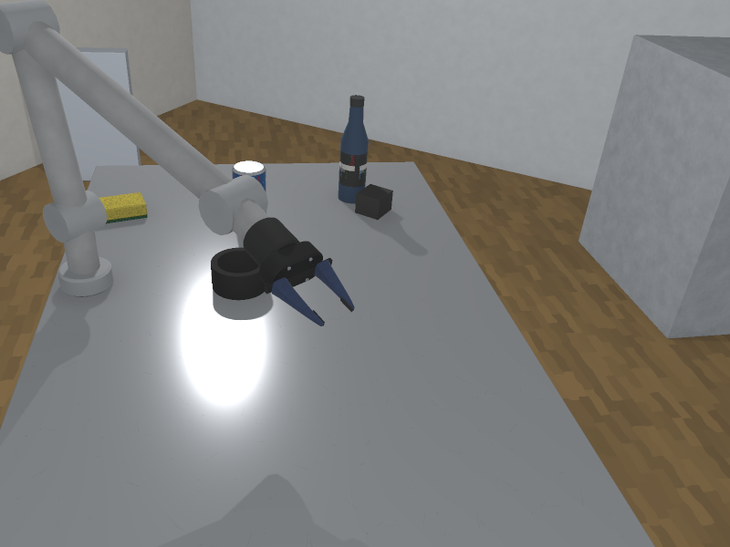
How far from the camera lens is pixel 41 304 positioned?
2.662m

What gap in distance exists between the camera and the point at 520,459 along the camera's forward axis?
0.880 meters

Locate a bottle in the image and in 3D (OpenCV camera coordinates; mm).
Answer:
[353,153], at (-24, -256, 1428)

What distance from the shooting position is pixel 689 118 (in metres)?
2.551

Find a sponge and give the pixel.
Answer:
[124,207]

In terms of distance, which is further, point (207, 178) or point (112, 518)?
point (207, 178)

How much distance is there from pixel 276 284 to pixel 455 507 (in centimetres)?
34.7

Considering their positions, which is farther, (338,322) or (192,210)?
(192,210)

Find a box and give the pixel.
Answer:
[373,201]

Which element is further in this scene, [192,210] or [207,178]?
[192,210]

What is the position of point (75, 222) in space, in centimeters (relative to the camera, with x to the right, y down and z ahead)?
(-45.5, -8.0, 105.3)

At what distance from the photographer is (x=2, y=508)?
765mm

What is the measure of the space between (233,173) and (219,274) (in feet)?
0.895

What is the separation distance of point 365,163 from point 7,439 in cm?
88.1

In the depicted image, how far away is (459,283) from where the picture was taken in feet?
4.066

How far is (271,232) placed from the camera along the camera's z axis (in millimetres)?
870

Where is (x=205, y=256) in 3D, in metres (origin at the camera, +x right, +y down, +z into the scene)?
(-0.299, -0.032, 1.259)

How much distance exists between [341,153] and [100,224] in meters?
0.546

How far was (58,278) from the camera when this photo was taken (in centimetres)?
112.2

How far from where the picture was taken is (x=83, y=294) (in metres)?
1.117
